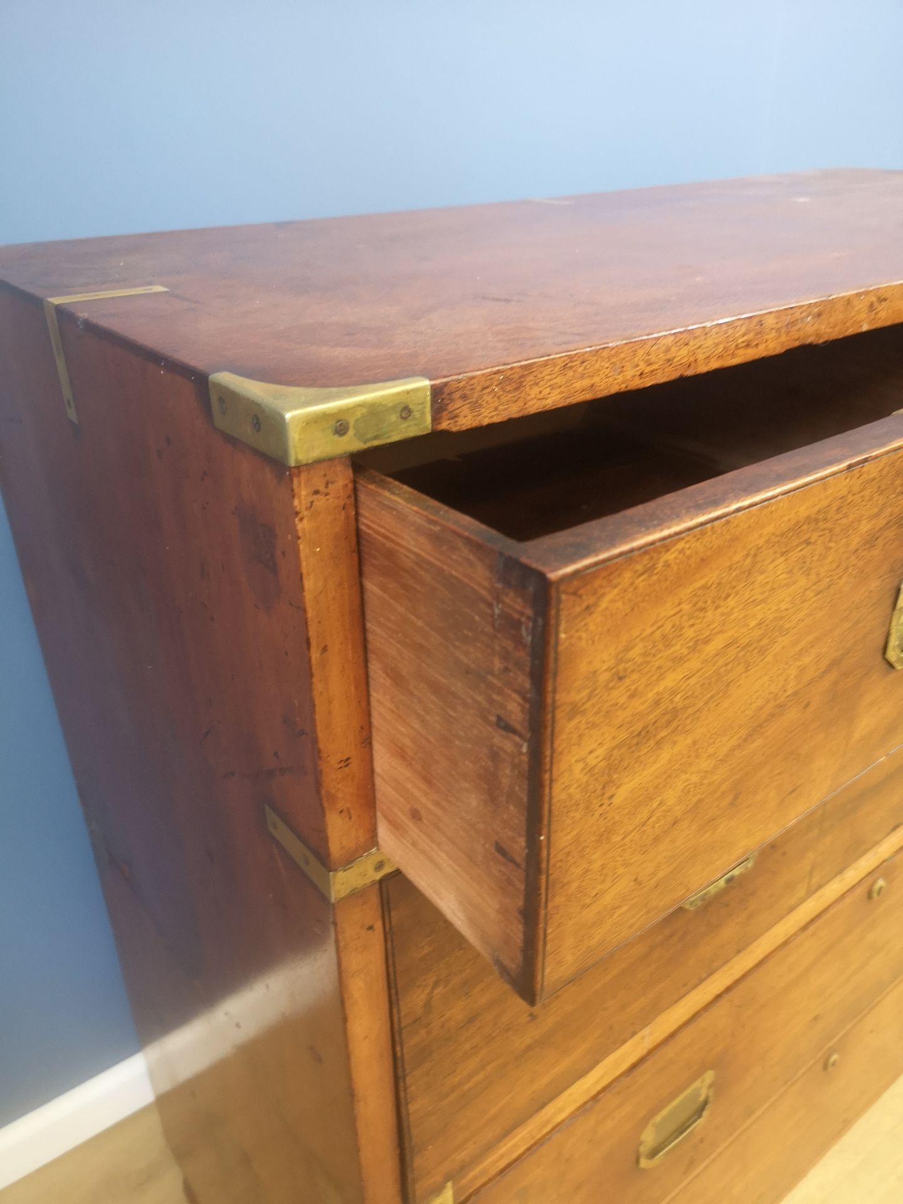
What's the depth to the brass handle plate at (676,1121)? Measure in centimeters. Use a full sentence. The camera's distance to the brass handle plate at (676,1121) comes out to 85.9 cm.
